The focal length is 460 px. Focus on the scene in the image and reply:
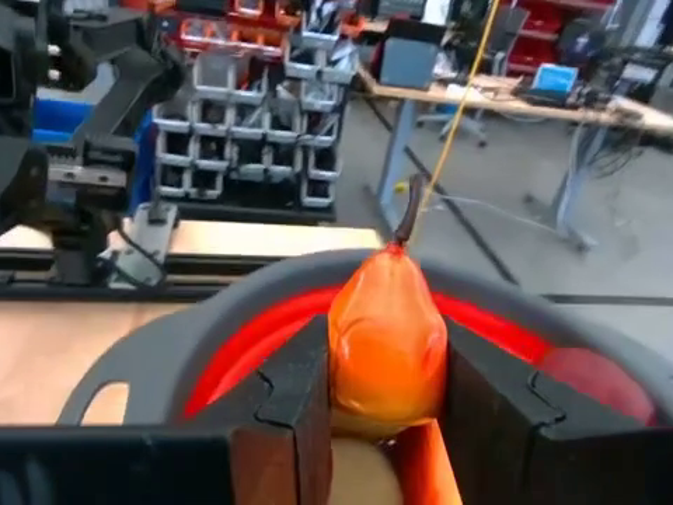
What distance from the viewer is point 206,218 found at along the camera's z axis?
7.299 feet

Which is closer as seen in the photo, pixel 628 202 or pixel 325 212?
pixel 325 212

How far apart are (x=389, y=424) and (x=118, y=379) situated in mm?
94

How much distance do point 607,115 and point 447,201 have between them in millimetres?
1046

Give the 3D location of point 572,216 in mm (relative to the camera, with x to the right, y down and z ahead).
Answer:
(1623, -245, 3091)

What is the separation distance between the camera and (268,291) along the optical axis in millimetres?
200

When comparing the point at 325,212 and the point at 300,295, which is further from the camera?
the point at 325,212

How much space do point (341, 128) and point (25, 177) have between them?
2066 mm

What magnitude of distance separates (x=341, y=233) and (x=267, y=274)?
496mm

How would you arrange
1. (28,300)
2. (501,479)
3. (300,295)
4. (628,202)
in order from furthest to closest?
(628,202) > (28,300) > (300,295) > (501,479)

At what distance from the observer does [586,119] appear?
7.557ft

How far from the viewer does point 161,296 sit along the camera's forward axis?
51.4cm

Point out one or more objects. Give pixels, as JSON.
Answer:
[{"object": "dark stem", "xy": [410, 211]}]

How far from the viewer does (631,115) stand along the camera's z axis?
245.0cm

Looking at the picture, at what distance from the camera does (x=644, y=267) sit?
267.3 centimetres

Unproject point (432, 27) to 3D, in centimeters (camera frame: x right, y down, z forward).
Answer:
(42.8, -100.1, 200.2)

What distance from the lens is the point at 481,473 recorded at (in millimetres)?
73

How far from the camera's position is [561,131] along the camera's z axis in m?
5.136
